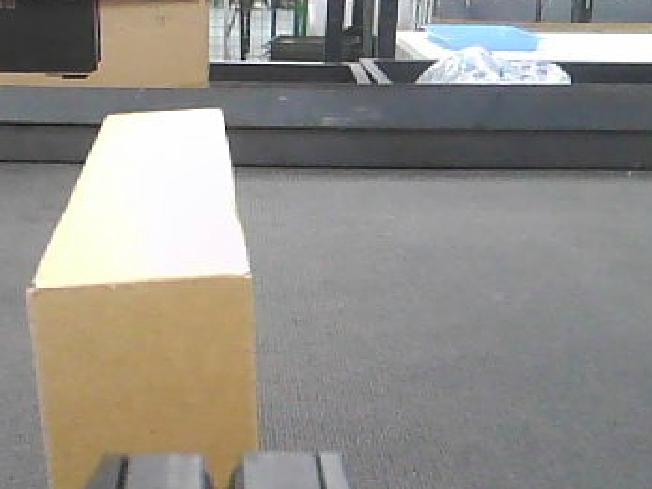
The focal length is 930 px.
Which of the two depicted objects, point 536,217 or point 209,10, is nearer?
point 536,217

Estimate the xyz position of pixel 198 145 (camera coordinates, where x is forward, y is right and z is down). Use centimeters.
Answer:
(34.8, -4.7, -3.7)

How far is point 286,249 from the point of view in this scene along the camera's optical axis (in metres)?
0.700

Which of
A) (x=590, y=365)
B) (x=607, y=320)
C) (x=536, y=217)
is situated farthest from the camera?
(x=536, y=217)

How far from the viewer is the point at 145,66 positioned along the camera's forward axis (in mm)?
921

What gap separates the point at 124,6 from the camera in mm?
898

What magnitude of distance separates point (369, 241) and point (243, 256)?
50.3 cm

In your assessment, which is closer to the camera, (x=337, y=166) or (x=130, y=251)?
(x=130, y=251)

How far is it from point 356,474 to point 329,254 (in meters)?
0.289

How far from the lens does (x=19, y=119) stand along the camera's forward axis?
882 millimetres

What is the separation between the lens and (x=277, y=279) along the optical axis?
0.639 m

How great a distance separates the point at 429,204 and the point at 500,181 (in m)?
0.111

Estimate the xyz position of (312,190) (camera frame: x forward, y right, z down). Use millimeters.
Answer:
(854, -11, -49)

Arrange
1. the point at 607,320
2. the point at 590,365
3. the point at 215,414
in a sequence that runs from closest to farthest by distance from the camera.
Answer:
the point at 215,414 → the point at 590,365 → the point at 607,320

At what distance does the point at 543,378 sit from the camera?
1.710ft

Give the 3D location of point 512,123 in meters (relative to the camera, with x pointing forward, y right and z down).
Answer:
(0.945, 0.179, -0.118)

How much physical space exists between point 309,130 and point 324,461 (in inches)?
32.47

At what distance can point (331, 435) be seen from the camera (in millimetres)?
449

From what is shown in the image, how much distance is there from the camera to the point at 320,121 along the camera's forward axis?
3.025 feet

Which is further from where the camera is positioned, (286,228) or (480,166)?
(480,166)

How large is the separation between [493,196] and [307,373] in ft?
1.302

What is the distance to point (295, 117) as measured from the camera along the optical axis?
3.008 feet

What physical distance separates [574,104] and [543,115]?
3.0cm
